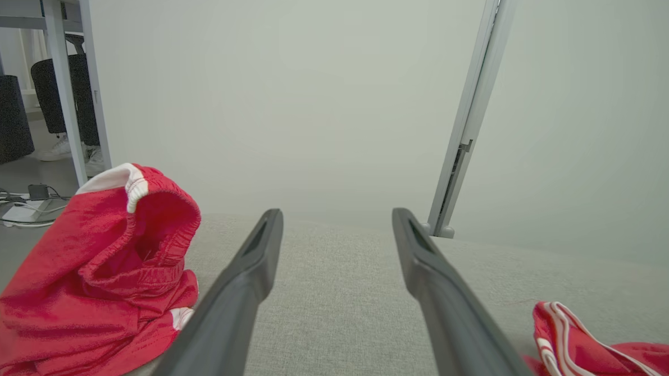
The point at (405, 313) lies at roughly 11.1 in from the camera.
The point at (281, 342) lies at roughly 9.5 in from the camera.
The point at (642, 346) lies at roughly 8.8 in from the camera.
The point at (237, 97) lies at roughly 28.4 in from the camera.
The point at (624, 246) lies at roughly 30.5 in from the camera.
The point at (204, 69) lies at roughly 27.6 in from the camera.
